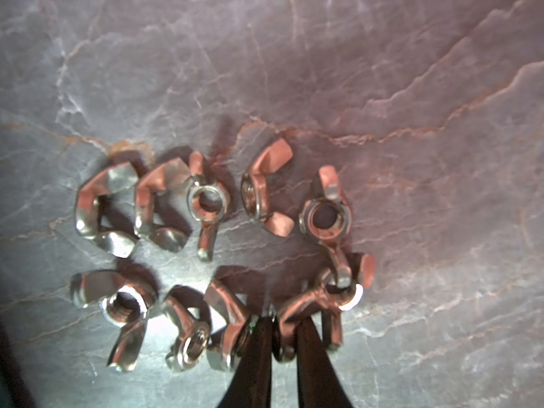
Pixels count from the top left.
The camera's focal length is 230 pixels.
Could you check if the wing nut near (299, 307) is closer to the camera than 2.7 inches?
No
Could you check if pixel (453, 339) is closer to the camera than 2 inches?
No
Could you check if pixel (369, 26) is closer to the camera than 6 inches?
Yes
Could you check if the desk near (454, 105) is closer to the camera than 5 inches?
Yes
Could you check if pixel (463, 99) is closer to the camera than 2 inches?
No
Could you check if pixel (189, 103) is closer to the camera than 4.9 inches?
Yes
